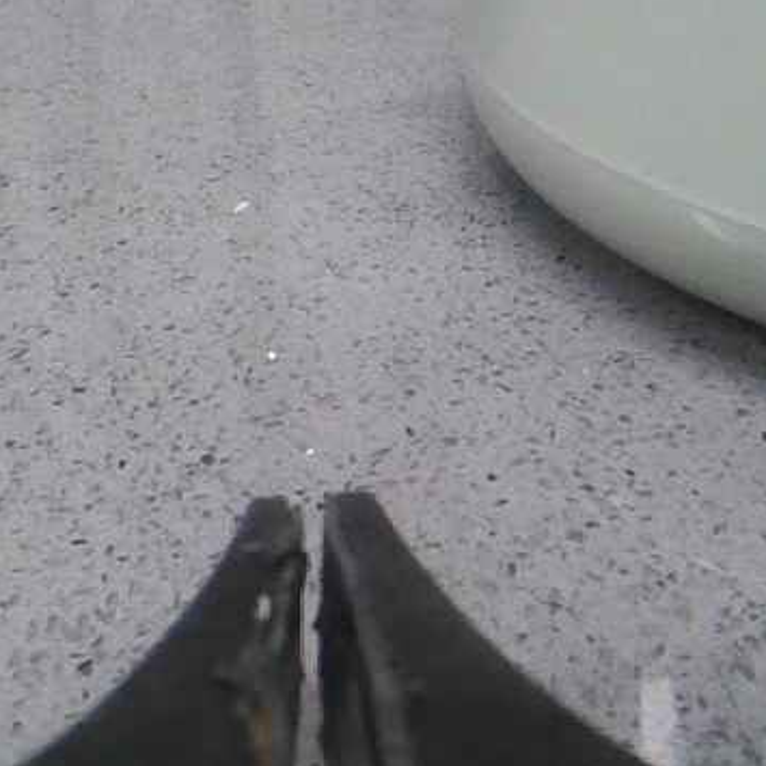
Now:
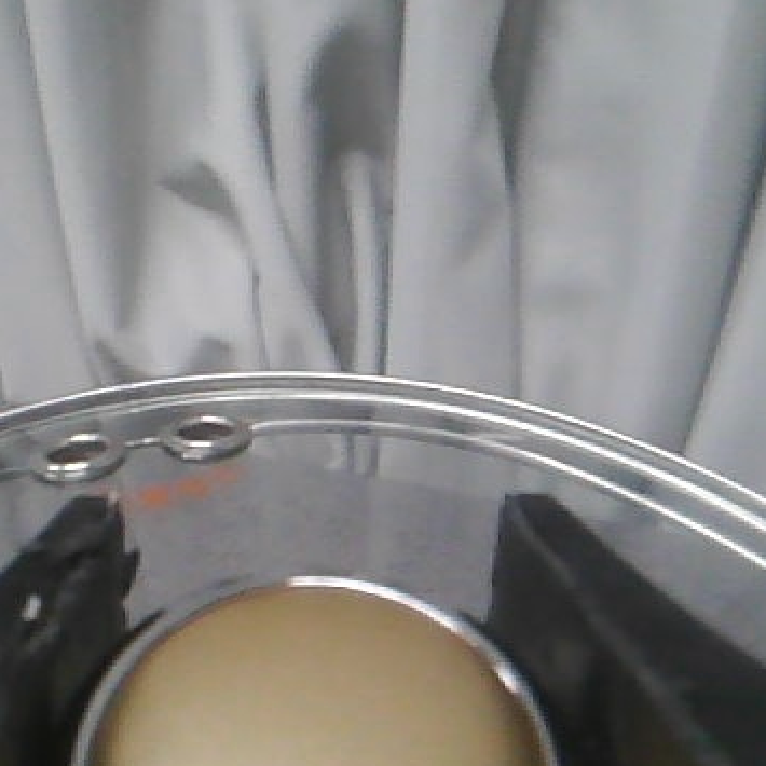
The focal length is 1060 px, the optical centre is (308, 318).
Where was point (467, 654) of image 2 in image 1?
moved
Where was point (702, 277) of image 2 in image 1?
out of view
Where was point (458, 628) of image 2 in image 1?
moved
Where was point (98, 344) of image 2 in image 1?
out of view
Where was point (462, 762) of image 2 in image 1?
out of view
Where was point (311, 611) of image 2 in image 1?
out of view
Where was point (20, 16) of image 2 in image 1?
out of view
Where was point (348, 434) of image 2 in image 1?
out of view
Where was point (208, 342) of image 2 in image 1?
out of view
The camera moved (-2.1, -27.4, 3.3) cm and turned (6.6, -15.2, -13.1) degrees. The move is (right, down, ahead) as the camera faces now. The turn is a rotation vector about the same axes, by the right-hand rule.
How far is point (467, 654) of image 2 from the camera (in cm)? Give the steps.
Same point in image 1: it moved, so can't triangulate
Depth ≈ 9.4 cm
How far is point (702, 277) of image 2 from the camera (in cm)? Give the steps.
Same point in image 1: out of view, so can't triangulate
Depth ≈ 50.5 cm
